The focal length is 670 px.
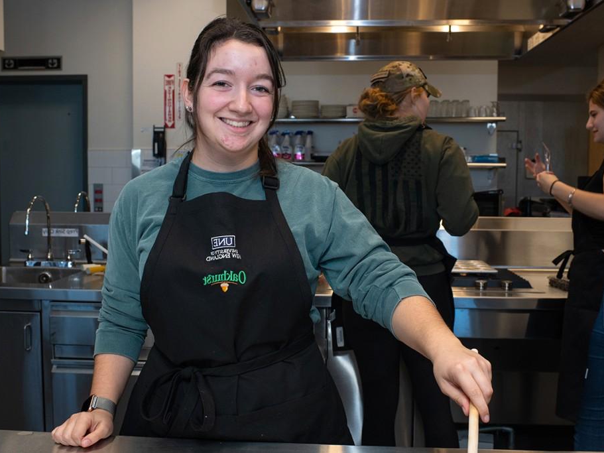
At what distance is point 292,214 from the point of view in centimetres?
136

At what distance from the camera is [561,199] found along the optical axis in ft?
8.84

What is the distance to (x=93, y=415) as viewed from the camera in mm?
1225

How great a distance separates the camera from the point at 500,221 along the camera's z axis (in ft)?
12.8

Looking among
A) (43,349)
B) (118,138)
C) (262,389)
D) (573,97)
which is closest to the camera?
(262,389)

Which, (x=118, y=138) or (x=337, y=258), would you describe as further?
(x=118, y=138)

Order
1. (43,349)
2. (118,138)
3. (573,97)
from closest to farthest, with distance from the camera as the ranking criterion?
(43,349) < (118,138) < (573,97)

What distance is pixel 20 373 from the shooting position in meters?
2.81

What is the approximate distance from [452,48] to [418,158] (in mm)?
1011

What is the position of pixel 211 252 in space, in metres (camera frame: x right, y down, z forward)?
(-0.18, 0.05, 1.31)

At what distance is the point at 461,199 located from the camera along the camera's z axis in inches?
98.7

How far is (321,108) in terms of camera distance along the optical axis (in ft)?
20.8

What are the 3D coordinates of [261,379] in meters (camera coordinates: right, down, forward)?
(-0.08, 0.30, 1.30)

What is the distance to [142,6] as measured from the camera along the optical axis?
5.76 metres

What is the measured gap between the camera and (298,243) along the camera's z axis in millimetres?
1343

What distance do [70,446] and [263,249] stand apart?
1.61ft

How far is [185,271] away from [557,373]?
2765mm

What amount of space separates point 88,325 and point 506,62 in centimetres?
764

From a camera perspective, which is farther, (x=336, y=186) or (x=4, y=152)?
(x=4, y=152)

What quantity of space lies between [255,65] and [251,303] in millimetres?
459

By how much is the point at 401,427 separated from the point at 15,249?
226 cm

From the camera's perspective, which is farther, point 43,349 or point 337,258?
point 43,349

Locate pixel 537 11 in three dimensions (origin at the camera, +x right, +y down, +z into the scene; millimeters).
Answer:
(922, -842, 2636)
